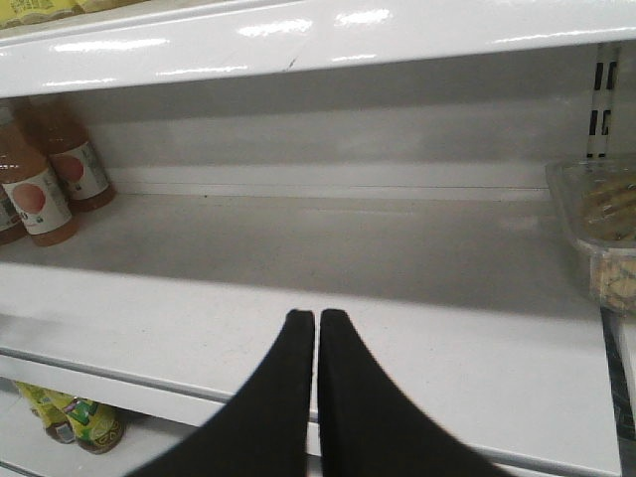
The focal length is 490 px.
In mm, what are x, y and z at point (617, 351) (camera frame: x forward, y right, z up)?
(384, 232, -100)

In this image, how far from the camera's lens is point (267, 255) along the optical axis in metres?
0.597

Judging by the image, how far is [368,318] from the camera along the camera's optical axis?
46.6 centimetres

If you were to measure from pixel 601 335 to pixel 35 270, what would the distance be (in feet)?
2.204

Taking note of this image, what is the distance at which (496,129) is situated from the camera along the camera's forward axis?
56.1 cm

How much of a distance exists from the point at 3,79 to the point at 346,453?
1.059 ft

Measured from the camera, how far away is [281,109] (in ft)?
2.145

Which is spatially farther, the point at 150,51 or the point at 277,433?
the point at 150,51

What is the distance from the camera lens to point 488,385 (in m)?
0.378

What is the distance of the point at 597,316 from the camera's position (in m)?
0.416

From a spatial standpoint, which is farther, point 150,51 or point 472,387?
point 472,387

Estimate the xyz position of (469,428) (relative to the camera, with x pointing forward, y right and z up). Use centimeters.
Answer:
(35.1, 10.7, -14.6)

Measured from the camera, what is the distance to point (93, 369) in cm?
48.5

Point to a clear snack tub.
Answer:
(602, 234)

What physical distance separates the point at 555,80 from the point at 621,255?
0.230m

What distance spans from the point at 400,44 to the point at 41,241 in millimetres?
690

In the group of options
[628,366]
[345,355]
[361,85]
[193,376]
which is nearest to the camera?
[345,355]

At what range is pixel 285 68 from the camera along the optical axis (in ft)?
0.733
